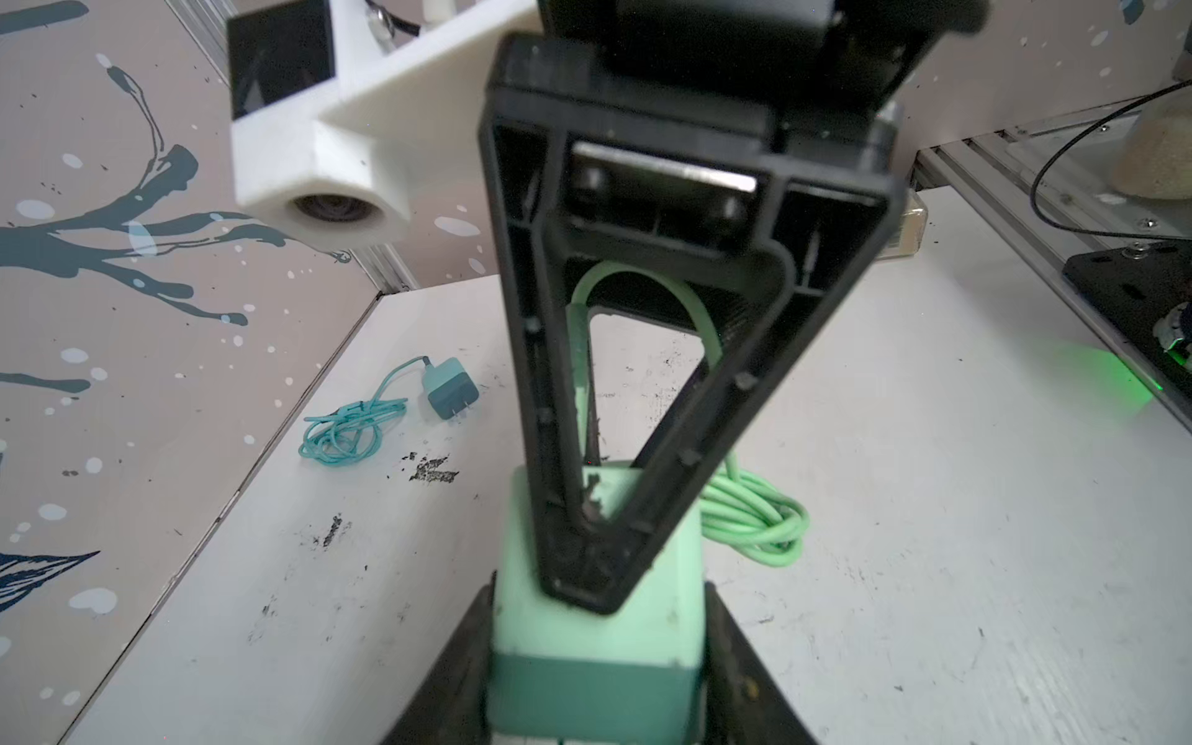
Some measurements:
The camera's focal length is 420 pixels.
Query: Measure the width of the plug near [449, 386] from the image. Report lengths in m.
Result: 0.041
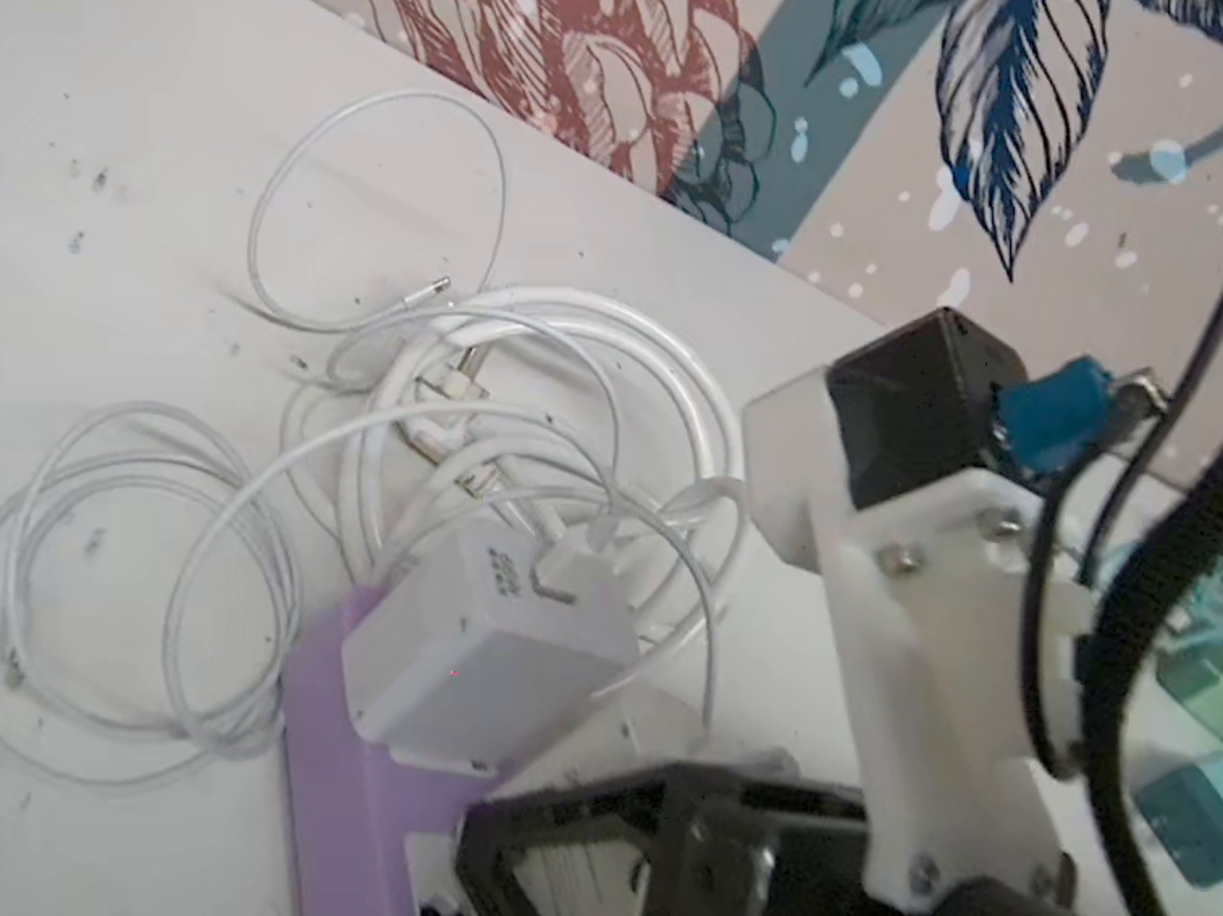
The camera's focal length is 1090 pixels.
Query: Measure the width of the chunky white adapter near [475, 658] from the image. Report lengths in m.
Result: 0.066
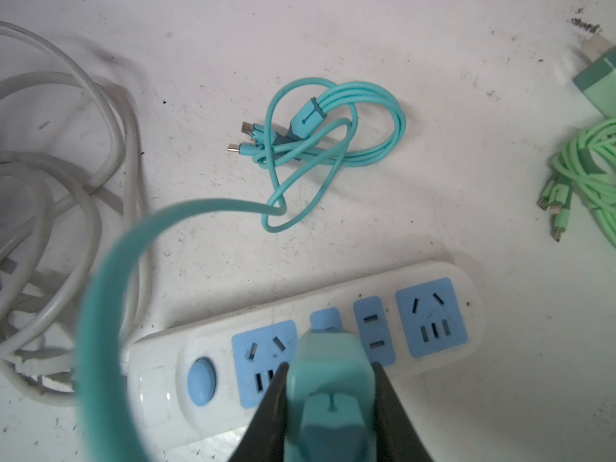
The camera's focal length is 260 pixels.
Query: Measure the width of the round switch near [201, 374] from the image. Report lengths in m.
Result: 0.014
